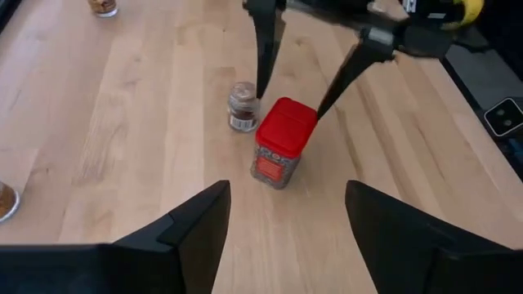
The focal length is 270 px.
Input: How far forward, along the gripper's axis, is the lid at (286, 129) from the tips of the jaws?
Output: approx. 15.0 cm
